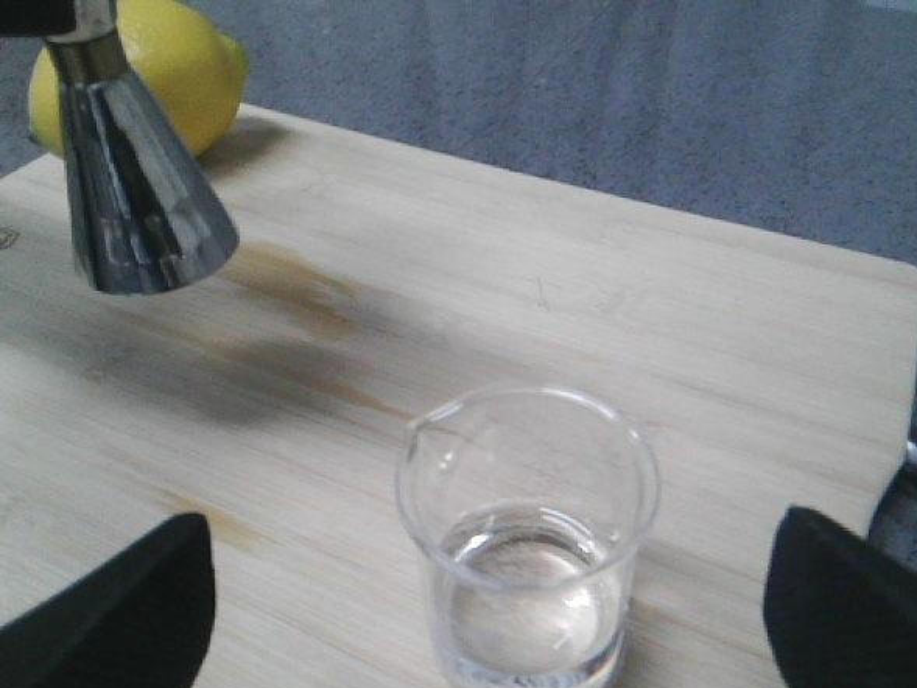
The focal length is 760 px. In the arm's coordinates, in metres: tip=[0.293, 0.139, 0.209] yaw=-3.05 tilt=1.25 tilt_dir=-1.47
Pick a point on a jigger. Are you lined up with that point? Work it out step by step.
Jigger: at (142, 204)
Spot straight below the gripper: below the image
Error right in the image ≈ -0.085 m
Error up in the image ≈ 0.100 m
Image right, in the arm's axes = (cos(yaw), sin(yaw)) = (cos(-3.05), sin(-3.05)) = (-0.996, -0.091)
Image up, in the arm's axes = (-sin(yaw), cos(yaw)) = (0.091, -0.996)
Move = error right × image right + error up × image up = -0.085 × (-0.996, -0.091) + 0.100 × (0.091, -0.996) = (0.094, -0.092) m
Target = tip + move = (0.293, 0.139) + (0.094, -0.092) = (0.387, 0.047) m
Length of the move = √(0.094² + (-0.092)²) = 0.132 m
Lined up (within 0.02 m)? 0.132 ≥ 0.02, so no
